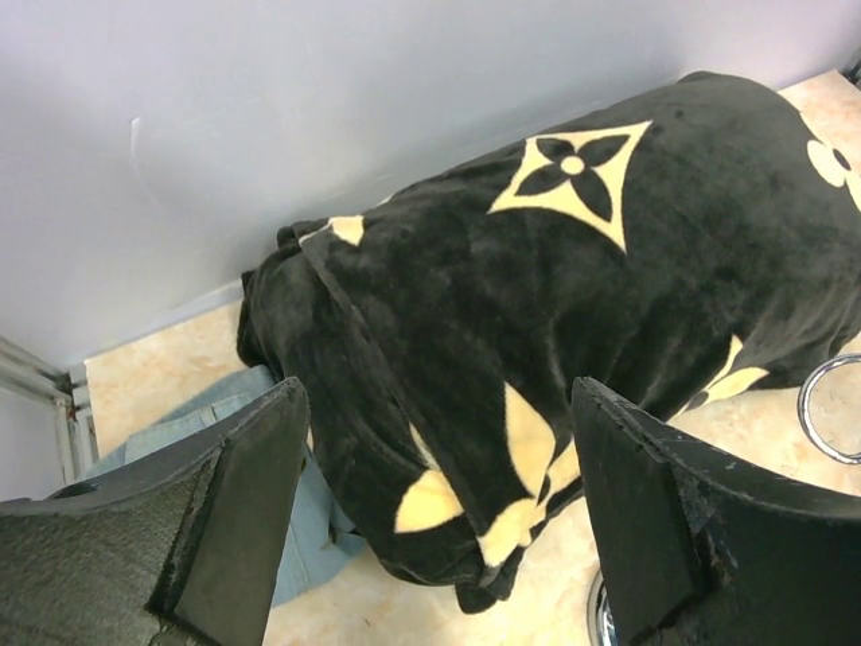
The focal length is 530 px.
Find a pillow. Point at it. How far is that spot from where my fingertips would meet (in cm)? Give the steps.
Where the fingertips would meet: at (440, 391), depth ≈ 14.9 cm
Pillow: at (659, 248), depth ≈ 40.9 cm
Forward = object depth − fingertip depth = 40.9 − 14.9 = 26.0 cm
Right of the fingertips ≈ 17.3 cm
Down from the fingertips ≈ -7.8 cm
Straight-line distance = √(forward² + right² + down²) = √(26.0² + 17.3² + (-7.8)²) = 32.2 cm
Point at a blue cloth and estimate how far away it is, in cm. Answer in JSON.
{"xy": [312, 559], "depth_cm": 47.8}
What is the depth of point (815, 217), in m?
0.43
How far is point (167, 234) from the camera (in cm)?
53.4
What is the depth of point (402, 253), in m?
0.42
